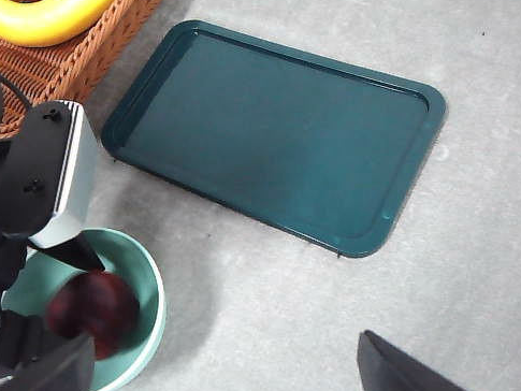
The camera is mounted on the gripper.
Q1. Going by the photo, to move the dark teal tray seen at (308,142) to where the teal bowl seen at (43,275) is, would you go right or left?
A: right
B: left
A1. B

Q2. As seen in the frame, should the teal bowl seen at (43,275) be carried up or down to reach the dark teal tray seen at (308,142)?
A: up
B: down
A2. A

